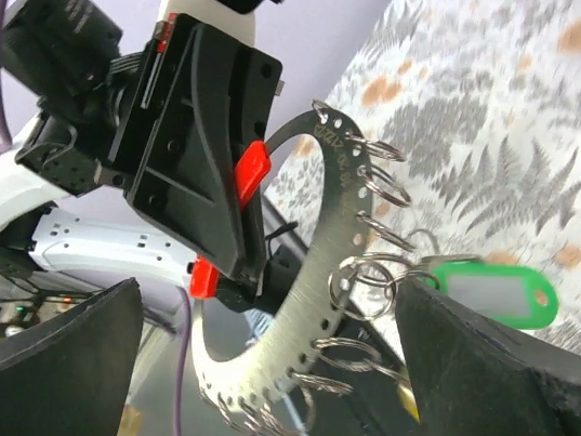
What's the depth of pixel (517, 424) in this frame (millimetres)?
75 millimetres.

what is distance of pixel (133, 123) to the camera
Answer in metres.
0.239 metres.

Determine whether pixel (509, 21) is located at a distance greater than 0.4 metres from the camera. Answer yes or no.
Yes.

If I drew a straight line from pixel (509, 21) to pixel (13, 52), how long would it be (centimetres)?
49.0 centimetres.

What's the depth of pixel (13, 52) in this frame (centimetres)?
25.8 centimetres.

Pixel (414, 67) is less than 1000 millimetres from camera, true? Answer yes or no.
Yes.

